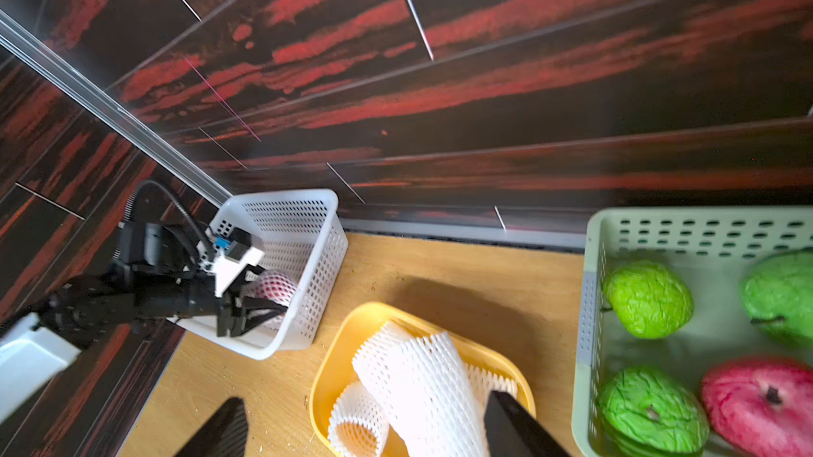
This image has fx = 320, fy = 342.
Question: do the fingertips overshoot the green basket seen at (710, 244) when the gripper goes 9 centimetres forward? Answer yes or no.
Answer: no

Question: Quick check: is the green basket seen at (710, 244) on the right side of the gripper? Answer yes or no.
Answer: yes

